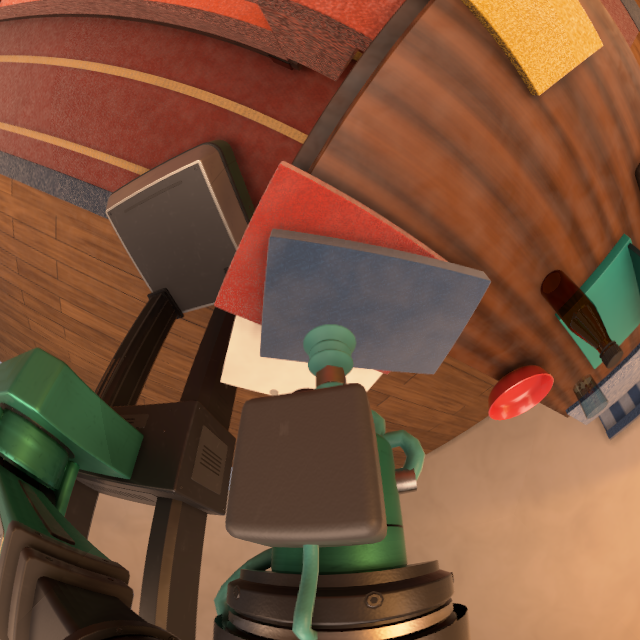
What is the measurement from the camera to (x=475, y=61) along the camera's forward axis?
0.166 meters

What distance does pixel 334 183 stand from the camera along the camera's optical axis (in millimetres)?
260

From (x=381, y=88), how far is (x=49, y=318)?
2.214 meters

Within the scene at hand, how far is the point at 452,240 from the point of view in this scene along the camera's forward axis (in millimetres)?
298

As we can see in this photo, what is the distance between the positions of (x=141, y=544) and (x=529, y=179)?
417.0 cm

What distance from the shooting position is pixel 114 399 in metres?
0.610

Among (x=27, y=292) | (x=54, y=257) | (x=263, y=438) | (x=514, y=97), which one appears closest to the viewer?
(x=263, y=438)

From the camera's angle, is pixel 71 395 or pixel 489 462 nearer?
pixel 71 395

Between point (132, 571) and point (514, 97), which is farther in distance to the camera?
point (132, 571)

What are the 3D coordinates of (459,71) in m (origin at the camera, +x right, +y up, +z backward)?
(0.132, 0.236, -0.176)

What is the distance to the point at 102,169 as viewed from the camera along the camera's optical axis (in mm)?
816

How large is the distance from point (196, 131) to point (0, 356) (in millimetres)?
3228

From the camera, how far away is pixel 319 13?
0.183 meters

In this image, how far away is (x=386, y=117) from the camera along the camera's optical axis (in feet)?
0.706

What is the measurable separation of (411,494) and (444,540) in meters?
0.656

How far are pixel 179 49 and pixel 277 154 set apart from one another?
0.557 meters

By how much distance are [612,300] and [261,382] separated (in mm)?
660

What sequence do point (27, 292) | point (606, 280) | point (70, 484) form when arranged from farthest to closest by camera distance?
point (27, 292) → point (606, 280) → point (70, 484)

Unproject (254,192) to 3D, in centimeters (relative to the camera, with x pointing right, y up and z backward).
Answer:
(-23.8, 46.4, -95.5)

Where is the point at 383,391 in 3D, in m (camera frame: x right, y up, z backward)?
(0.408, -0.459, -1.773)

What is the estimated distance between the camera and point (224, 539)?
9.189ft

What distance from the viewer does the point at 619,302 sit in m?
0.332

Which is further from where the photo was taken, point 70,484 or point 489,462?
point 489,462
